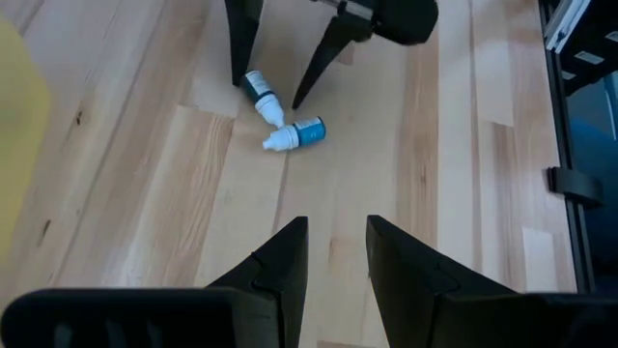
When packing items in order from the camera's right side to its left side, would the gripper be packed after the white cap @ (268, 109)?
no
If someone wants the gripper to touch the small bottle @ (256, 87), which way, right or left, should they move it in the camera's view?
left
